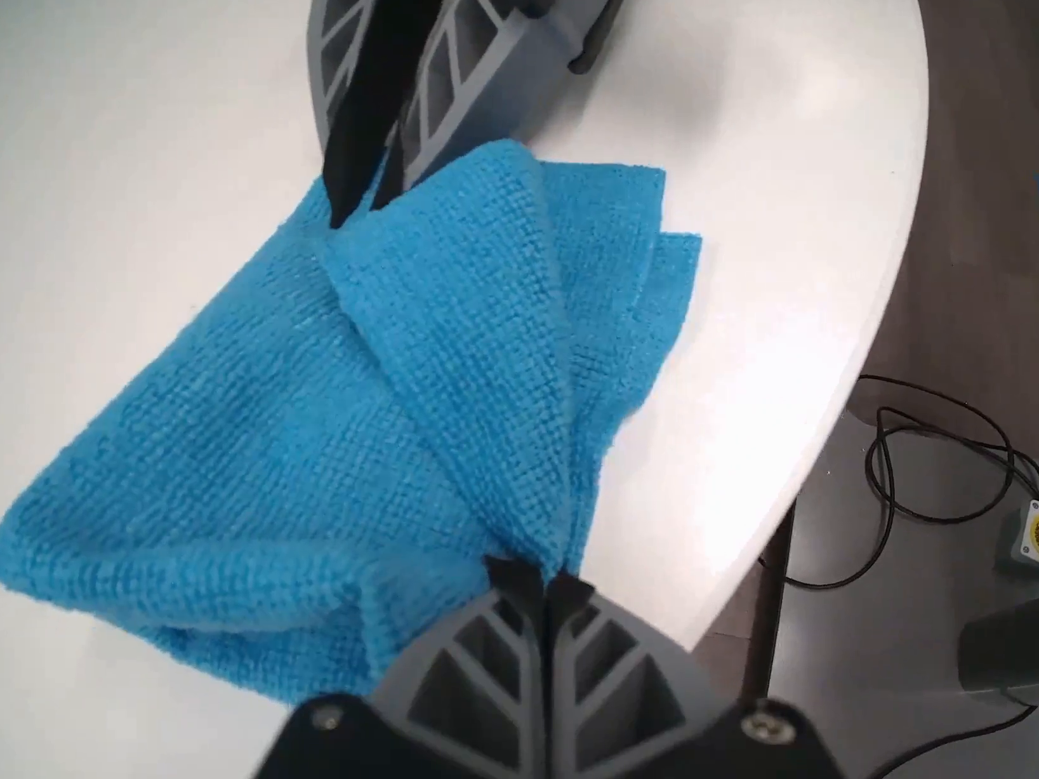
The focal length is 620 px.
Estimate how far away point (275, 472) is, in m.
0.124
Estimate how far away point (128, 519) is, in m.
0.108
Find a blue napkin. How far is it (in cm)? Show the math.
Position in the image: (397, 401)
Edges: (178, 658), (645, 168)
Size in the image = √((645 - 178)² + (658 - 168)²) = 677 px
Real size ≈ 15.1 cm
Depth = focal length × real size / size in the image = 620 × 15.1 / 677 = 13.8 cm
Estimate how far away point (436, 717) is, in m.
0.082
